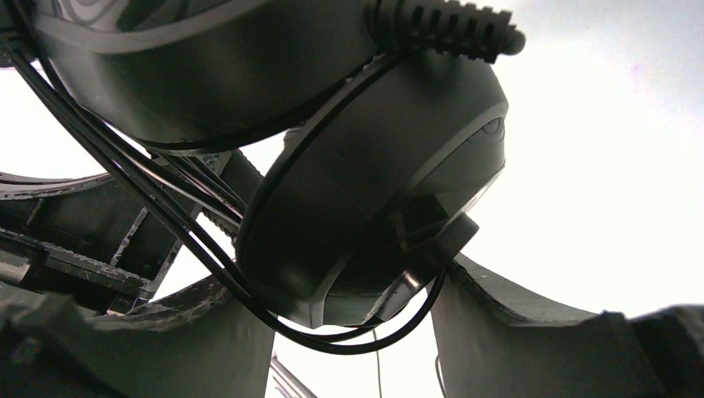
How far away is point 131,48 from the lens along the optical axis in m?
0.07

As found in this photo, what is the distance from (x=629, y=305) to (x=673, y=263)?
3.2 centimetres

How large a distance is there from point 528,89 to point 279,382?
833mm

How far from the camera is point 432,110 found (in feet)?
0.25

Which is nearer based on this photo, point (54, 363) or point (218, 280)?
point (54, 363)

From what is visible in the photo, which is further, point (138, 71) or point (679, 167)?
point (679, 167)

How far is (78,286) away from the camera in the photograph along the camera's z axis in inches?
6.67

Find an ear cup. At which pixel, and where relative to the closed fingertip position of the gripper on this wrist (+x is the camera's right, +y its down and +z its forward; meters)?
(374, 191), offset (0.005, -0.020, -0.071)

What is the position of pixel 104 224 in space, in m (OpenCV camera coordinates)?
(-0.124, 0.012, 0.175)

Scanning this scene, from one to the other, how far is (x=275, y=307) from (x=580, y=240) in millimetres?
179

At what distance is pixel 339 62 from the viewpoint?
7.2 cm

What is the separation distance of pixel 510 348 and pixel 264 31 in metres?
0.07

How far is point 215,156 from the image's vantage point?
0.20 m

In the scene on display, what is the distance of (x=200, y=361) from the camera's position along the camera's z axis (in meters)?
0.07

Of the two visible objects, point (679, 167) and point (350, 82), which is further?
point (679, 167)

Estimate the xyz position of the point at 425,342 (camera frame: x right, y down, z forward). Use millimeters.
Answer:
(66, 135, 334)

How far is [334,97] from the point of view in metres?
0.07

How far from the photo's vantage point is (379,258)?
0.09 metres
